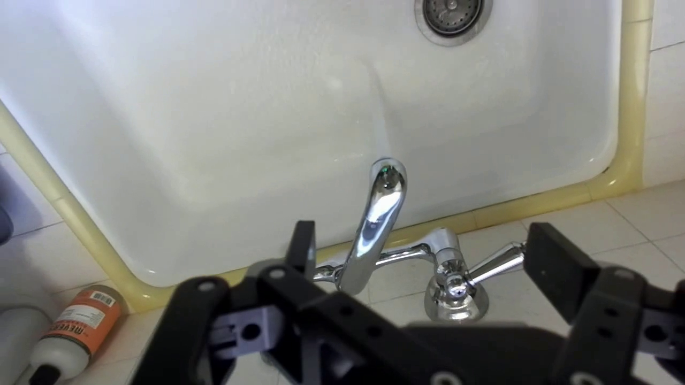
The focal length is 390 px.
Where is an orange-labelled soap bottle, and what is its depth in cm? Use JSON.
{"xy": [83, 321], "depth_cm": 55.2}
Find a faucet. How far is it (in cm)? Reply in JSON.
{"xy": [446, 247], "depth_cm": 38.8}
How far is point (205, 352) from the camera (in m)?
0.09
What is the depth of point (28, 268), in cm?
60.6
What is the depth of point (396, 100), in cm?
64.4
